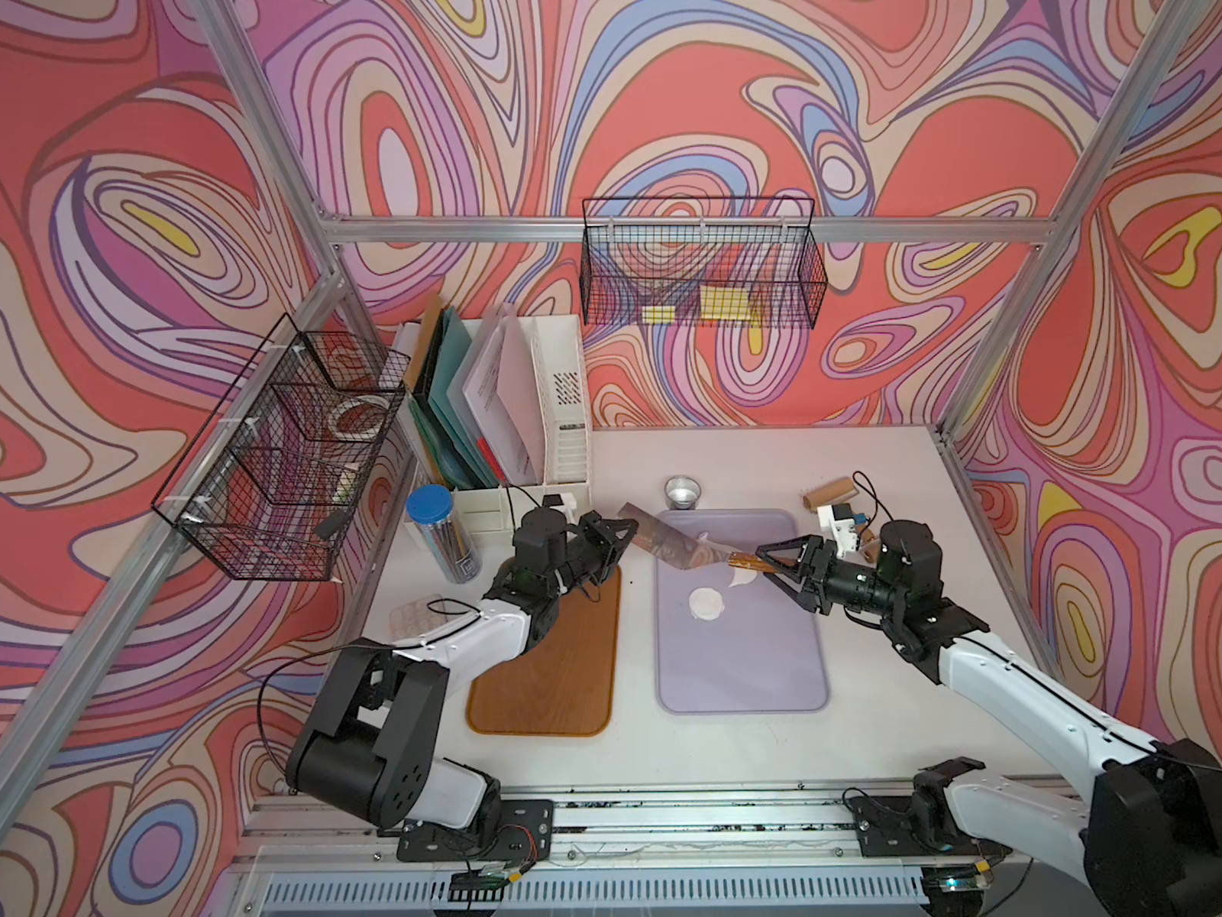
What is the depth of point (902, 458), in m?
1.19
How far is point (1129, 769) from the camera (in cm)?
43.0
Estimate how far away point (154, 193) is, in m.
0.62
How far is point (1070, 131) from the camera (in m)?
0.82
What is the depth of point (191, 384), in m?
0.67
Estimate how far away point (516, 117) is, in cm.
81.2
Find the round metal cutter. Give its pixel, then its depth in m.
(681, 490), 1.113 m
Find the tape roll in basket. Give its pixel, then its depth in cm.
(335, 417), 87.8 cm
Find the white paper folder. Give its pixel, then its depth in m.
(501, 393), 0.859 m
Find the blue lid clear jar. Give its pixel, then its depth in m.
(447, 538), 0.893 m
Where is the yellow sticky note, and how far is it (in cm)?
(716, 302), 91.7 cm
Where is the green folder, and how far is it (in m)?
(467, 468), 0.974 m
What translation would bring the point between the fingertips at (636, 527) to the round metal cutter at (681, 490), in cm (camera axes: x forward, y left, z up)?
24.0, -8.1, 5.4
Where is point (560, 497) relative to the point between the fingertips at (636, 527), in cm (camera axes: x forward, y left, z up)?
-2.3, 11.5, 4.7
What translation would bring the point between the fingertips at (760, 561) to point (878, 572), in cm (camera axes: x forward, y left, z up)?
-11.6, -12.0, 0.2
